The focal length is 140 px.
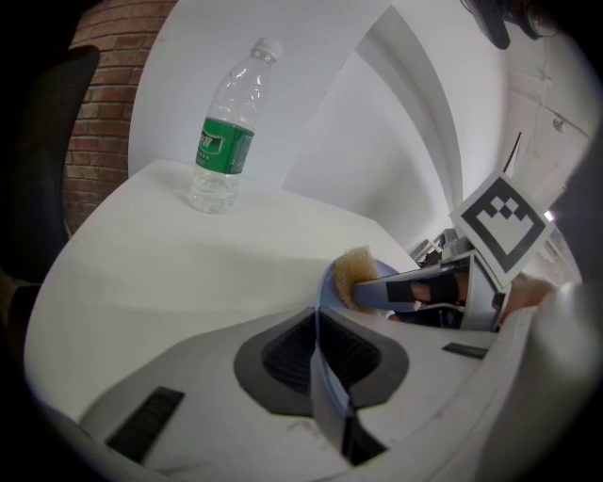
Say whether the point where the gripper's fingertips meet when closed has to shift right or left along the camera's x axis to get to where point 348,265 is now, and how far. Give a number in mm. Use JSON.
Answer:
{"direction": "right", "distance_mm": 40}

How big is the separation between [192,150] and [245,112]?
22.3 cm

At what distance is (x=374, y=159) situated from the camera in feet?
2.187

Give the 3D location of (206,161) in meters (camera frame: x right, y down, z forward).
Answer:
(-0.117, -0.091, 0.135)

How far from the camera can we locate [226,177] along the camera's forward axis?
0.159 meters

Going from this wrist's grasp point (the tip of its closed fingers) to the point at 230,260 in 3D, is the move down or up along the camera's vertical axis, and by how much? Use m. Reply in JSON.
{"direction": "up", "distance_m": 0.029}

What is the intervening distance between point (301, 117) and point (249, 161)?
16.4 centimetres

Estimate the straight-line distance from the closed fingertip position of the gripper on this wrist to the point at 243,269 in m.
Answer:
0.086

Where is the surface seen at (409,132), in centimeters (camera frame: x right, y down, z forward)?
(60.5, -62.5, 60.4)

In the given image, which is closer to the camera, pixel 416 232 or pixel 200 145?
pixel 200 145

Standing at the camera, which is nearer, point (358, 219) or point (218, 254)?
point (218, 254)

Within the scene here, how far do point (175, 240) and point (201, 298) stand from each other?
0.076m

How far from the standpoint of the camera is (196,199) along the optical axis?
16.3 centimetres

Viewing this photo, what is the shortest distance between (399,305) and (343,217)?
0.374m

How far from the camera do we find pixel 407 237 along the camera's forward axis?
1.582m

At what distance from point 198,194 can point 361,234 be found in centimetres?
40.9

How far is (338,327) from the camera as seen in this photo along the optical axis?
0.248ft

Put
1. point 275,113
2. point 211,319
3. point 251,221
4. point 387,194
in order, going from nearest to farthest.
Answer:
point 211,319
point 251,221
point 275,113
point 387,194

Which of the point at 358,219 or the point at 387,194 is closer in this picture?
the point at 358,219

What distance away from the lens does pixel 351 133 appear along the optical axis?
0.529 m

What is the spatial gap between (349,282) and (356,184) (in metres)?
0.723

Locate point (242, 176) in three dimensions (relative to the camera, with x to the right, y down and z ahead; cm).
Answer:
(-16.1, -15.7, 32.5)

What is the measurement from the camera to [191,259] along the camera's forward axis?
12.1 centimetres

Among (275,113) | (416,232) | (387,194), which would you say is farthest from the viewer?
(416,232)

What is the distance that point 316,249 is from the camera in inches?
9.56

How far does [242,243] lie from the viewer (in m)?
0.173

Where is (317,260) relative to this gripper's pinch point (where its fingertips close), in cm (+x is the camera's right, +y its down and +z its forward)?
(0.9, -1.9, 11.0)
